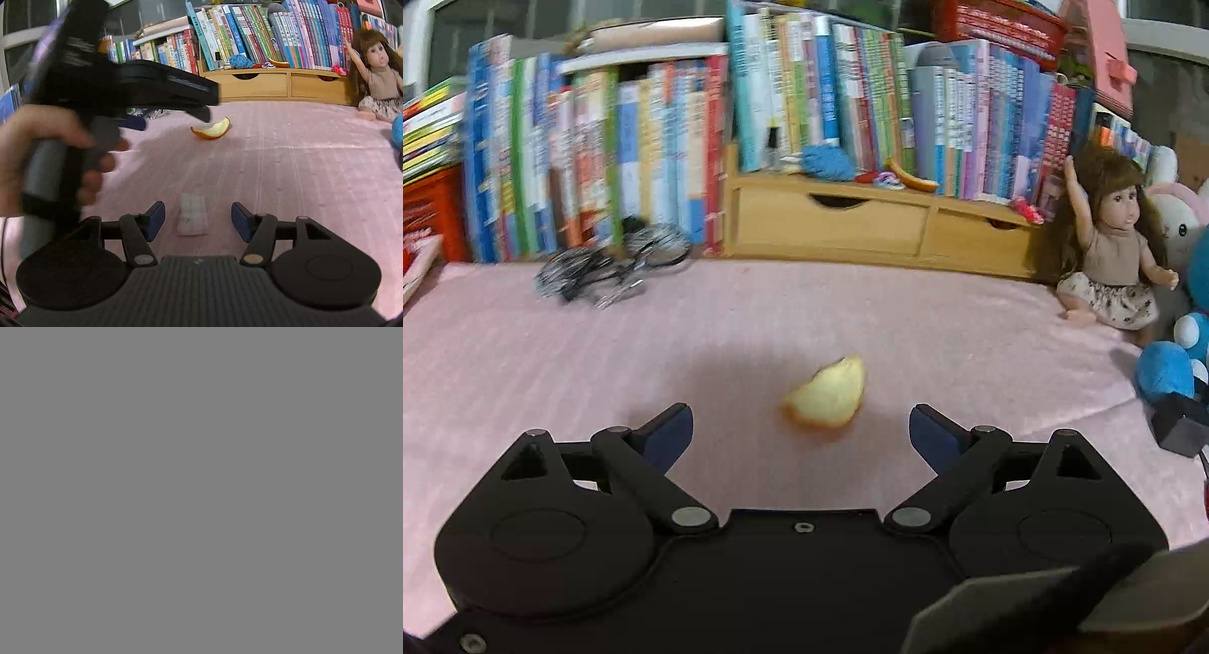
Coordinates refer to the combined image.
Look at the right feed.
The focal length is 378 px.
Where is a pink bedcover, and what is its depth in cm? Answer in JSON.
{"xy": [554, 362], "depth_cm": 23.9}
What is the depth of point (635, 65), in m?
0.34
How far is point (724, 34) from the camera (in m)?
0.34
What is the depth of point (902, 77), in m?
0.41
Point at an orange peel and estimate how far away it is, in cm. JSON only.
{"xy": [826, 393], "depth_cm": 23.3}
